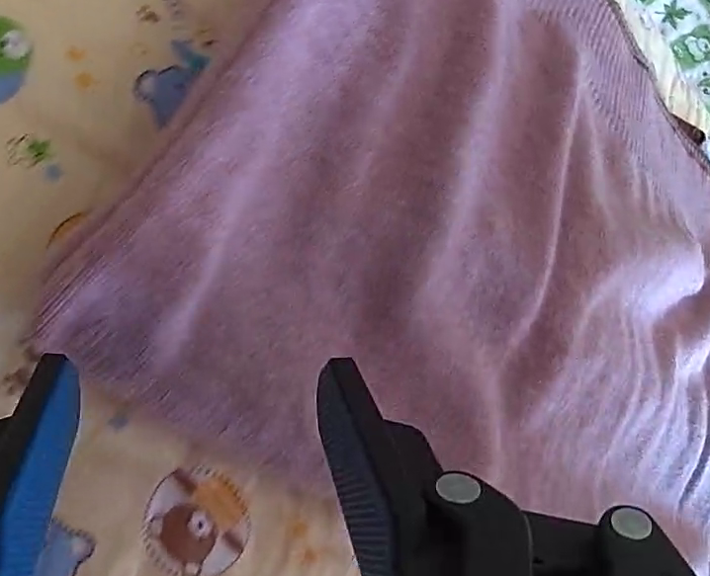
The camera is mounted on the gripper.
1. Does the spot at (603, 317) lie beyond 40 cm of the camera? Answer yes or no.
No.
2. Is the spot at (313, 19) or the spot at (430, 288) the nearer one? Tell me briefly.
I'd say the spot at (313, 19).
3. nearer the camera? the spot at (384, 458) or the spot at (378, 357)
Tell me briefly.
The spot at (384, 458) is nearer the lens.
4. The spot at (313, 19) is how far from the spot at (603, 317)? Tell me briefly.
~17.5 cm
